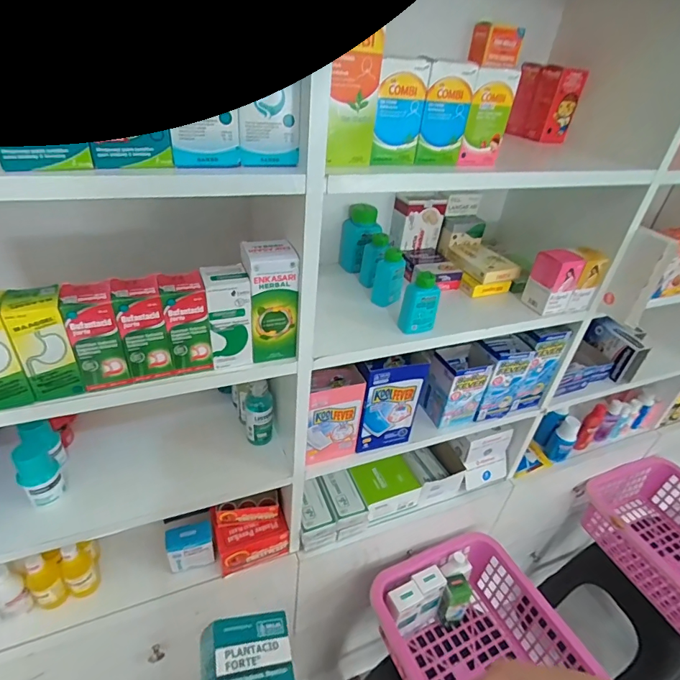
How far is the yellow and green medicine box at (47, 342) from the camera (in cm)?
41.1
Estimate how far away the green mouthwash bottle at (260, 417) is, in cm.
65.9
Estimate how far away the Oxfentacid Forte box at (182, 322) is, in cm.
46.4
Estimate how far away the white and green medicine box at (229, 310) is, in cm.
47.8
